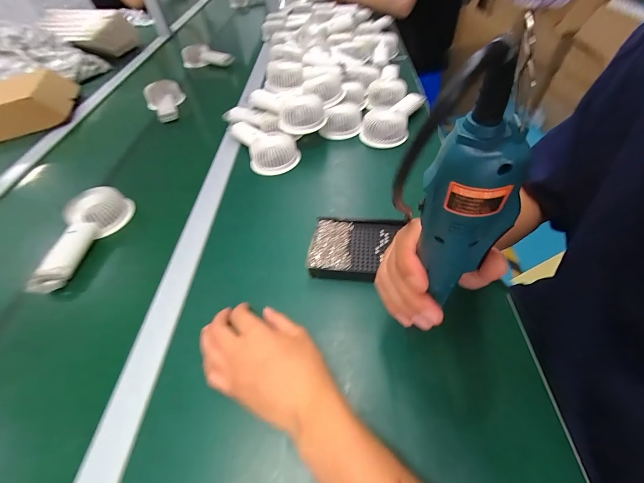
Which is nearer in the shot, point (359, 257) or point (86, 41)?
point (359, 257)

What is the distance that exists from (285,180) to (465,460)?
0.435 meters

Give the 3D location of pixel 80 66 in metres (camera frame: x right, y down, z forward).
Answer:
(-0.684, -0.495, 0.811)

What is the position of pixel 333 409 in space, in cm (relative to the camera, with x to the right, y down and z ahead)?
(1.0, 14.1, 24.2)

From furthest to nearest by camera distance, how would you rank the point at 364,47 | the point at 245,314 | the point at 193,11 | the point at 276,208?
the point at 193,11, the point at 364,47, the point at 276,208, the point at 245,314

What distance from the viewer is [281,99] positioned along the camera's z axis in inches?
21.16

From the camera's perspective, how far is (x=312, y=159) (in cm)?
53.1

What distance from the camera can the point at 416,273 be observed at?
19.0 centimetres

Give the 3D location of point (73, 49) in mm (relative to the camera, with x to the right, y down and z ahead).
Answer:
(-718, -553, 829)

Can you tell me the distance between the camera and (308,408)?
0.792 feet

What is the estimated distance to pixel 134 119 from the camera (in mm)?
976

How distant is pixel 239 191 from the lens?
477mm

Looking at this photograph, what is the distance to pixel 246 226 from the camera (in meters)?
0.444

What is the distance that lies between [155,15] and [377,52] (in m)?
0.825

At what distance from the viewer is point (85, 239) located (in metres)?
0.430

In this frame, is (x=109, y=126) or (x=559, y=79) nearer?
(x=109, y=126)

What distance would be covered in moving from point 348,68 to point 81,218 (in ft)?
2.003

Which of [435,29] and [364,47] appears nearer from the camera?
[364,47]

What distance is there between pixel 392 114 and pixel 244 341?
46.6 cm

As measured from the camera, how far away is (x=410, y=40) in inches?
42.01

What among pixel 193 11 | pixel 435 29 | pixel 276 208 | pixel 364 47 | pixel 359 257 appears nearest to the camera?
pixel 359 257

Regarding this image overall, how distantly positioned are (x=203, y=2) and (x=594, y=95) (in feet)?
4.973

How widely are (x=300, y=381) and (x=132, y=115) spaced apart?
1.092m
